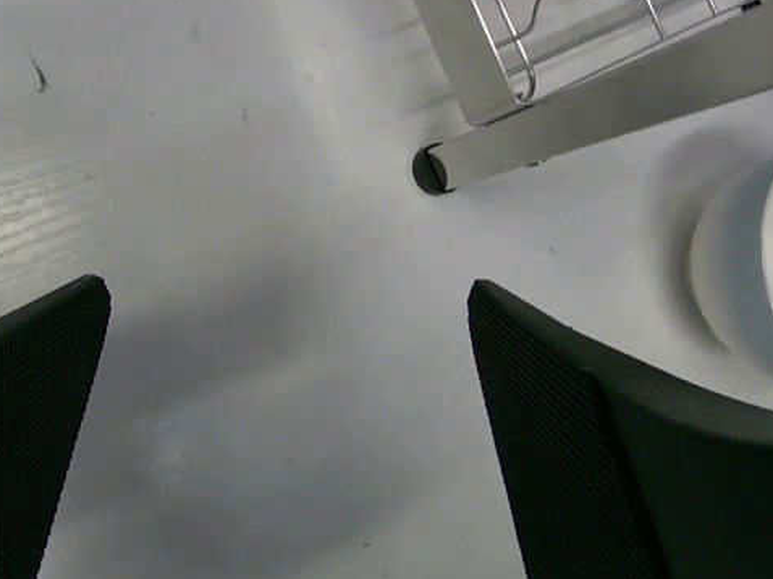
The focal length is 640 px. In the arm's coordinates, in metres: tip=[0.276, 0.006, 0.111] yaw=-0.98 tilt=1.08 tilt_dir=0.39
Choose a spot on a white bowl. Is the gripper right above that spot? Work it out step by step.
White bowl: at (760, 245)
Spot straight below the gripper: (204, 300)
Offset right in the image ≈ 0.228 m
Offset up in the image ≈ 0.026 m
Image right, in the arm's axes = (cos(yaw), sin(yaw)) = (cos(-0.98), sin(-0.98)) = (0.557, -0.830)
Image up, in the arm's axes = (-sin(yaw), cos(yaw)) = (0.830, 0.557)
Move = offset right × image right + offset up × image up = 0.228 × (0.557, -0.830) + 0.026 × (0.830, 0.557) = (0.149, -0.175) m
Target = tip + move = (0.276, 0.006) + (0.149, -0.175) = (0.425, -0.169) m
Distance to move = √(0.149² + (-0.175)²) = 0.230 m
Lined up (within 0.02 m)? 0.230 ≥ 0.02, so no
